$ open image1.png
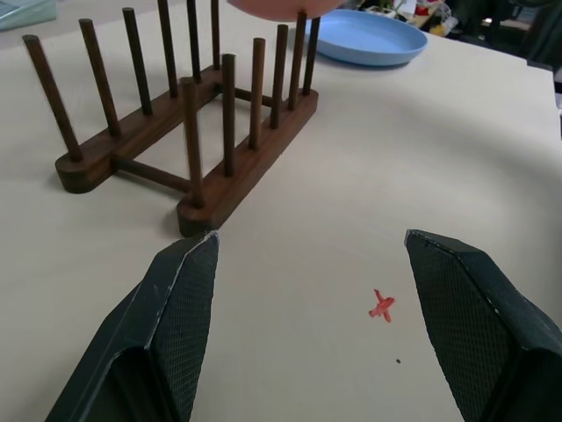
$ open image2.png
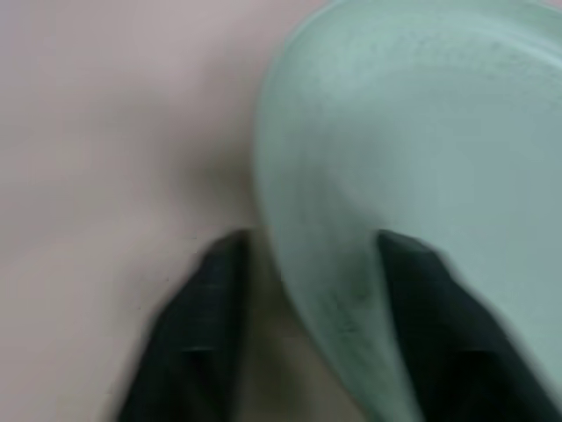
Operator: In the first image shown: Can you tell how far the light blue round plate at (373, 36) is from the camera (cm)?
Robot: 56.5 cm
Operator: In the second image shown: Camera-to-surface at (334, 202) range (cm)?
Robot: 11.5 cm
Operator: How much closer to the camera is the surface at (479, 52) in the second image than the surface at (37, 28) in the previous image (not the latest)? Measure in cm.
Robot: 30.5 cm
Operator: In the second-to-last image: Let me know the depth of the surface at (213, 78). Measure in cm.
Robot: 36.2 cm
